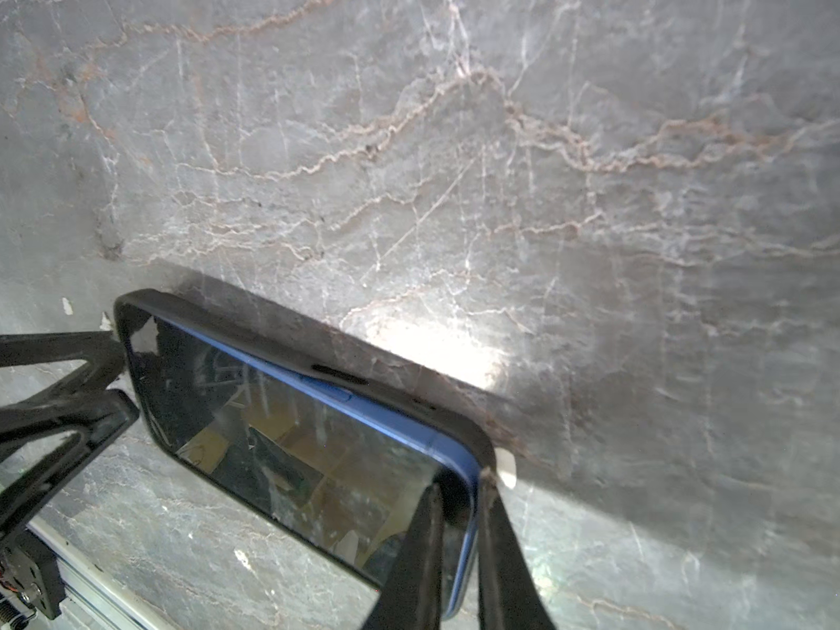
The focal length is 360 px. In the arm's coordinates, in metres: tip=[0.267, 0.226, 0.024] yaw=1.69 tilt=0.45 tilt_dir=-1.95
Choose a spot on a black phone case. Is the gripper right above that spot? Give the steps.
Black phone case: at (146, 300)
Going straight down, the gripper lands at: (455, 504)
Offset right in the image ~ -0.121 m
Offset up in the image ~ 0.041 m
Image right, in the arm's axes = (cos(yaw), sin(yaw)) = (cos(1.69), sin(1.69)) = (-0.119, 0.993)
Image up, in the arm's axes = (-sin(yaw), cos(yaw)) = (-0.993, -0.119)
Move = offset right * image right + offset up * image up = -0.121 * (-0.119, 0.993) + 0.041 * (-0.993, -0.119) = (-0.026, -0.125) m
New position = tip + move = (0.267, 0.226) + (-0.026, -0.125) = (0.241, 0.101) m
Distance to move = sqrt((-0.026)**2 + (-0.125)**2) = 0.128 m
Lined up (within 0.02 m)? 0.128 >= 0.02, so no
